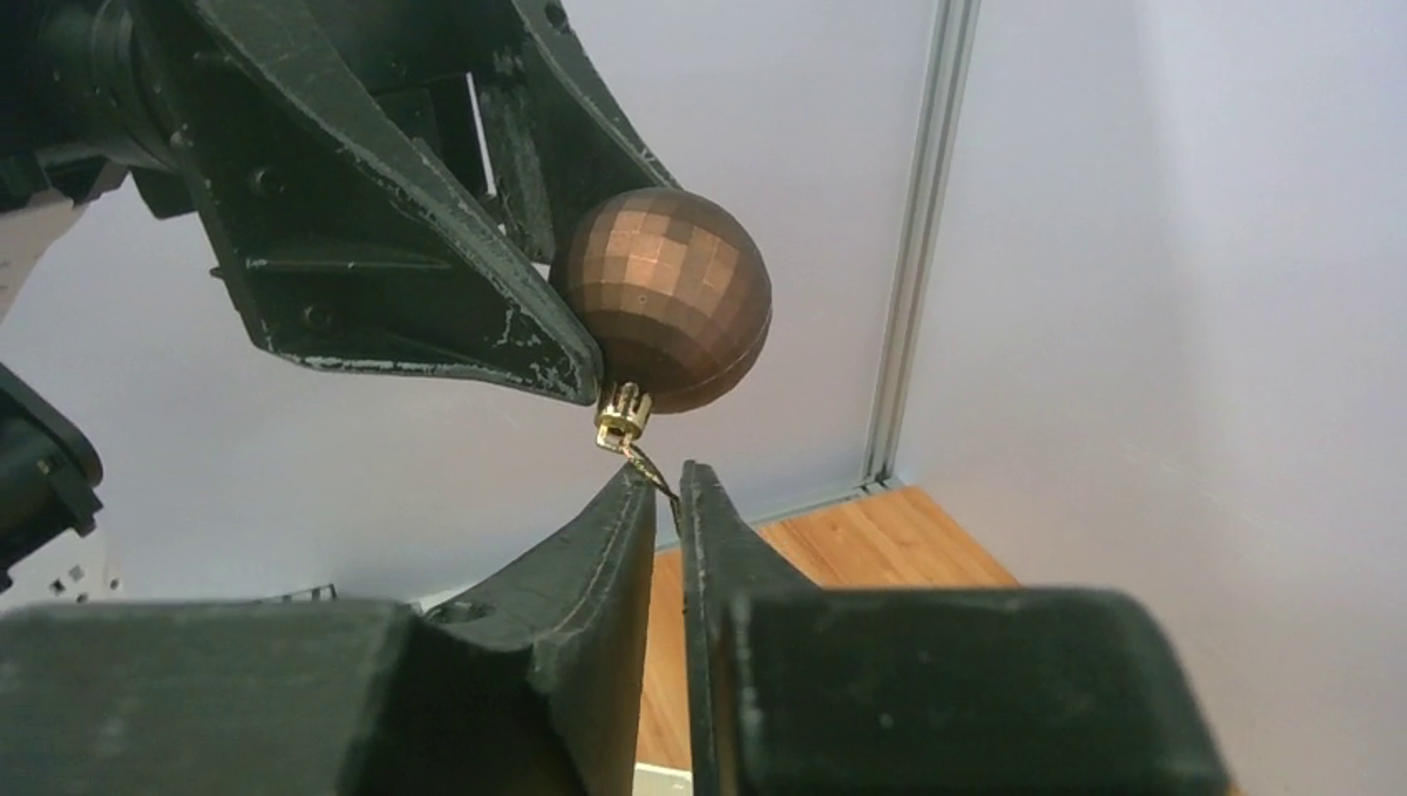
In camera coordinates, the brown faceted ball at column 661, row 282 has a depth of 13.2 centimeters.
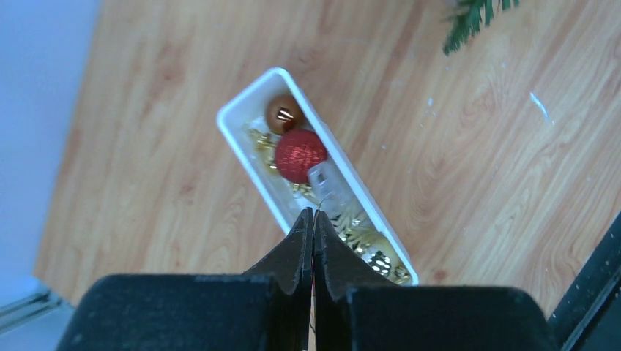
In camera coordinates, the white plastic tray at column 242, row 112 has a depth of 36.4 centimeters.
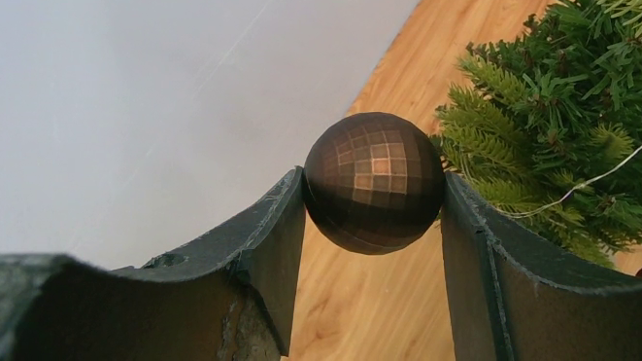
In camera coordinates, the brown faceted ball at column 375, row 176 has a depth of 12.6 centimeters.
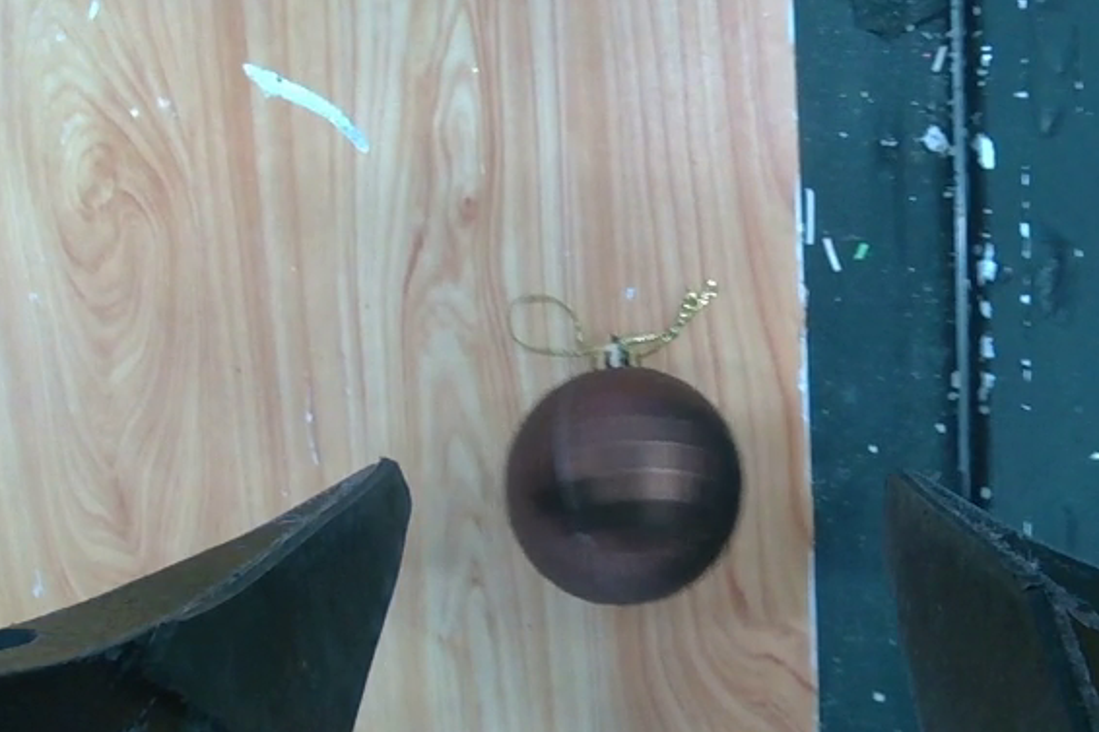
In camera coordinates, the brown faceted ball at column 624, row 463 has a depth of 16.1 centimeters.
